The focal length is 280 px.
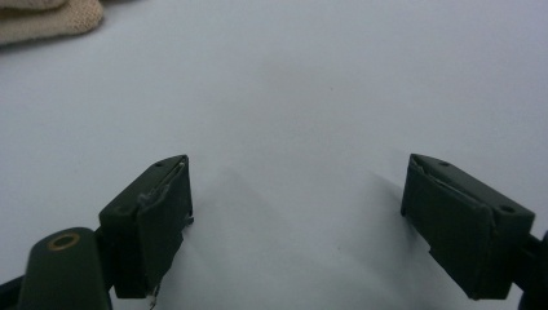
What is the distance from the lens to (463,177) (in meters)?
0.074

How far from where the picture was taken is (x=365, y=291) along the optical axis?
94 millimetres

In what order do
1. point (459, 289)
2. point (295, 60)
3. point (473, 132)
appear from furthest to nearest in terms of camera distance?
point (295, 60), point (473, 132), point (459, 289)

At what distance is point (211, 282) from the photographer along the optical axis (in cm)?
9.6

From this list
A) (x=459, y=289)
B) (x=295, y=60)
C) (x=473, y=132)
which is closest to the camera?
(x=459, y=289)

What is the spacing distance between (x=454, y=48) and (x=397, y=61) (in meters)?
0.033

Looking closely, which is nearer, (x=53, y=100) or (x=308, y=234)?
(x=308, y=234)

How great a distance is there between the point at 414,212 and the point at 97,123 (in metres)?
0.133

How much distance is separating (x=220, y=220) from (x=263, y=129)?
42 millimetres

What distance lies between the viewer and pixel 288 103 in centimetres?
12.9

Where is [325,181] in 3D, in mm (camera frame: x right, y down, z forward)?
(20, 11, 112)

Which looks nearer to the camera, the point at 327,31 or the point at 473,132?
the point at 473,132

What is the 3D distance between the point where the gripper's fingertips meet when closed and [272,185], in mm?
11

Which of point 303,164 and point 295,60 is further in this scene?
point 295,60

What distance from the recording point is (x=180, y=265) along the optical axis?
98 mm

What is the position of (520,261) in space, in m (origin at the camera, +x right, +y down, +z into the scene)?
(0.052, 0.022, 0.058)

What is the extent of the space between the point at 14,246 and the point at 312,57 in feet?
0.481

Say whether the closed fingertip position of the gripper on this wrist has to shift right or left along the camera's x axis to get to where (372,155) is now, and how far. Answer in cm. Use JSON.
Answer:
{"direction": "right", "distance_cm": 3.2}

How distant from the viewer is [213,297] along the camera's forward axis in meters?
0.094

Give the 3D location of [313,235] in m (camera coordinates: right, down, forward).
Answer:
(0.015, 0.029, 0.102)

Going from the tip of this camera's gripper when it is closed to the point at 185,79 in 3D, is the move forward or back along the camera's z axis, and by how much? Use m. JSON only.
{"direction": "forward", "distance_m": 0.025}

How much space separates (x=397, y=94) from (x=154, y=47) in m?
0.126

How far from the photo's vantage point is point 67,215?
0.107m

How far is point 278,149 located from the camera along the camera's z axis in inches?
4.67

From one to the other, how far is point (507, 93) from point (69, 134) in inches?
7.94

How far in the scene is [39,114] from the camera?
130 mm

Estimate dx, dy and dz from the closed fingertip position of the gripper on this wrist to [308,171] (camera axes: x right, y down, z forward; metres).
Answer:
(0.005, 0.000, 0.002)
